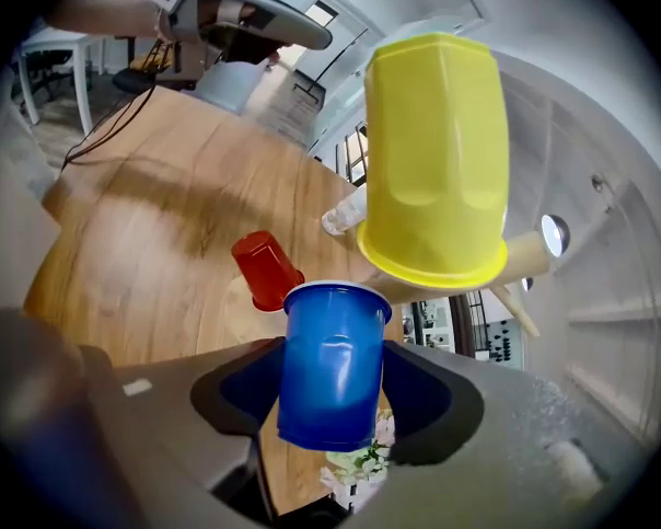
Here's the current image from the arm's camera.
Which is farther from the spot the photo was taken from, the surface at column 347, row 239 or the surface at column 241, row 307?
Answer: the surface at column 347, row 239
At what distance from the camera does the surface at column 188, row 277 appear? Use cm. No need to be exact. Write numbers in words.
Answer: twenty-one centimetres
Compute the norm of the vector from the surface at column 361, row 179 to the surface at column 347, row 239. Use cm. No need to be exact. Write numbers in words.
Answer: one hundred four centimetres
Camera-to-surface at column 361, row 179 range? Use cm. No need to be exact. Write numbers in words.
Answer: one hundred twenty-nine centimetres
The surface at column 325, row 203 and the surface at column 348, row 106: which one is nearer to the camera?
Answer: the surface at column 325, row 203
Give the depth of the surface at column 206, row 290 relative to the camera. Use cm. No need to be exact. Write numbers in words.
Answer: twenty-three centimetres
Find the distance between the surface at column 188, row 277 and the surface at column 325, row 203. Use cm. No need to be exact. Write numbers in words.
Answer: thirty-nine centimetres
